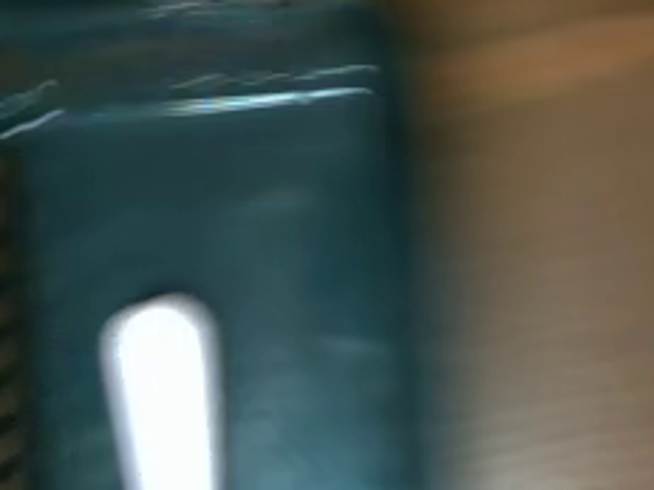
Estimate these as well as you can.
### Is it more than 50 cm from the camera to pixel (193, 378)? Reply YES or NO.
NO

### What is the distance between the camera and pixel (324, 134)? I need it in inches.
Its depth is about 9.6 in.

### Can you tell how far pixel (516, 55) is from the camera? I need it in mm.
Pixel (516, 55) sits about 239 mm away.

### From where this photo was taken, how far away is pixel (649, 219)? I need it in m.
Its depth is about 0.240 m.

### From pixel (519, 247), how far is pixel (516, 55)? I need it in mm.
I get 49 mm.

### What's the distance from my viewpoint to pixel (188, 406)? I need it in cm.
It's roughly 25.3 cm from the lens.

